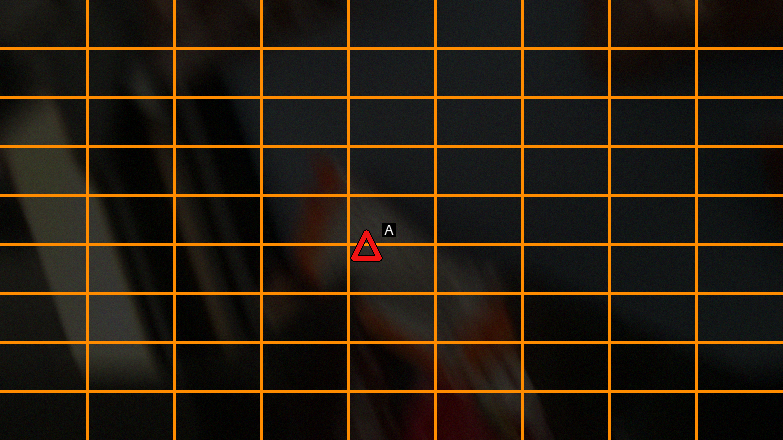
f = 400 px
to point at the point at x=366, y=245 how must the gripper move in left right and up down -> 18 mm left and 13 mm up.
